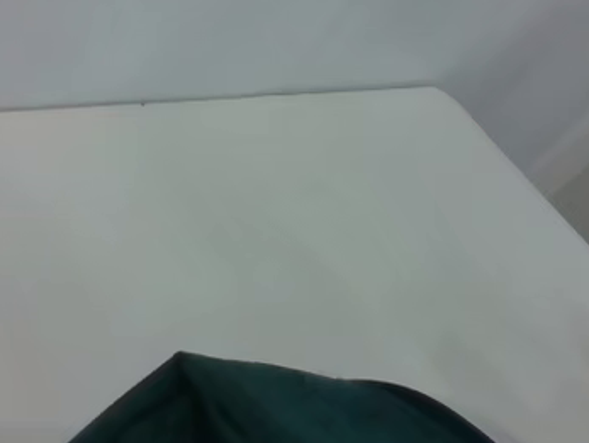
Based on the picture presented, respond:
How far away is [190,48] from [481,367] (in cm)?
24.6

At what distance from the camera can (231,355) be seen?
472mm

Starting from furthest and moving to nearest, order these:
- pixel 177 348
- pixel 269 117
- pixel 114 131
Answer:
pixel 269 117
pixel 114 131
pixel 177 348

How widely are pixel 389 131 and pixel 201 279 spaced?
293 mm

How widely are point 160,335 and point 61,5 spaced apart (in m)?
0.149

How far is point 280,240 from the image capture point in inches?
22.19

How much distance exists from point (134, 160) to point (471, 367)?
22.6cm

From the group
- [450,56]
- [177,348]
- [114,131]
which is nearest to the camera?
[177,348]

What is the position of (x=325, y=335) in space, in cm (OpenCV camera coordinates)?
(1.6, 5.9, 53.0)

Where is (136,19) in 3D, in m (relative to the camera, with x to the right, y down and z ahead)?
(-0.075, -0.096, 0.492)

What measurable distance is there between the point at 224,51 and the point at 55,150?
0.126m

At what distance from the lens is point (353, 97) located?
749 millimetres

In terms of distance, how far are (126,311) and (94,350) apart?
1.27 inches

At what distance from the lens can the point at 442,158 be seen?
77.6cm

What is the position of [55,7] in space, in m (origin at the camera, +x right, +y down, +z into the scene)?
(-0.103, -0.092, 0.444)

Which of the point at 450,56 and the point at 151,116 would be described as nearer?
the point at 151,116

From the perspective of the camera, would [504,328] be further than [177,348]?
Yes

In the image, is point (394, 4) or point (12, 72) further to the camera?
point (394, 4)

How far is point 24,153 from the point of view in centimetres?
48.0

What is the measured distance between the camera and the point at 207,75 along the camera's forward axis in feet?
1.925

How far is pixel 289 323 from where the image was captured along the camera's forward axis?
51.8 centimetres

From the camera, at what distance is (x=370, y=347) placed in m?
0.546

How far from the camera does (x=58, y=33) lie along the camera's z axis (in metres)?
0.462
